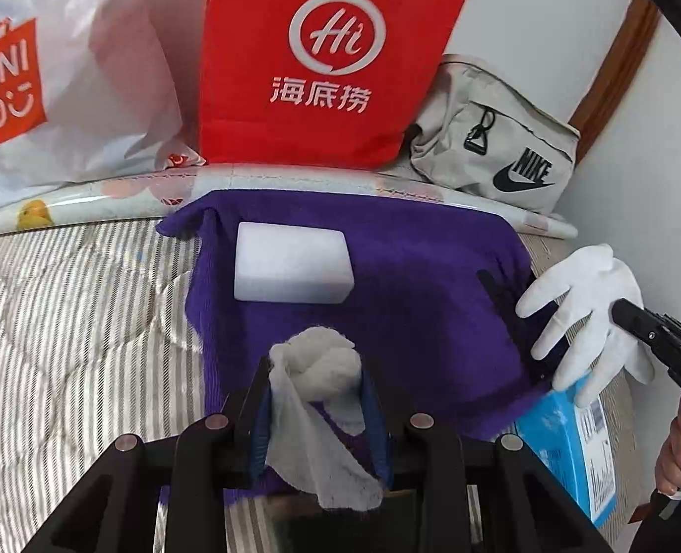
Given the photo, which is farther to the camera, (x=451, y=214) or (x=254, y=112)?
(x=451, y=214)

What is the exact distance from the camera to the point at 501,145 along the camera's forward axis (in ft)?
1.073

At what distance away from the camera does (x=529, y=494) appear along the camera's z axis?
0.162ft

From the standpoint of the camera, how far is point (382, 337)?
22.8cm

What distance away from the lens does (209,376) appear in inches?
5.62

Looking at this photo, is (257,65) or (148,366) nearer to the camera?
(148,366)

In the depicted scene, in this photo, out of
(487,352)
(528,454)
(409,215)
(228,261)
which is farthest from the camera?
(409,215)

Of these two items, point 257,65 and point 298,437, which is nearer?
point 298,437

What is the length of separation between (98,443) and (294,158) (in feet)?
1.023

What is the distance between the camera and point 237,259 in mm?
190

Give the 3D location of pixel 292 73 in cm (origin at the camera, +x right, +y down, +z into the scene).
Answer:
(-3.9, -18.3, 22.7)

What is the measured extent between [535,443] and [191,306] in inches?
11.45

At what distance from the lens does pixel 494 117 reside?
0.311 meters

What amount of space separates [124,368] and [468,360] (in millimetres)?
266

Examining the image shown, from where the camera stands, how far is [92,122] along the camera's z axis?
0.150 meters

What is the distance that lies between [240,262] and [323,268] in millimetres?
57

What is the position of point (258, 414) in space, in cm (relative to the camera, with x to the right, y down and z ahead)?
(-2.4, 4.1, 8.1)

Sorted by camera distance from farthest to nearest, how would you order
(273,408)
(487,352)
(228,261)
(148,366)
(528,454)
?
(487,352), (228,261), (148,366), (273,408), (528,454)

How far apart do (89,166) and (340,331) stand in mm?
248

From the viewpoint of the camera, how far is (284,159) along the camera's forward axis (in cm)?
30.4

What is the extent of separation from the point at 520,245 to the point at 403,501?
1.027ft

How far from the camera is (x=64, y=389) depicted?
0.130 meters

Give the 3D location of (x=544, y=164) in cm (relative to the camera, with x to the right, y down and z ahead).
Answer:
(30.8, -16.8, 35.8)
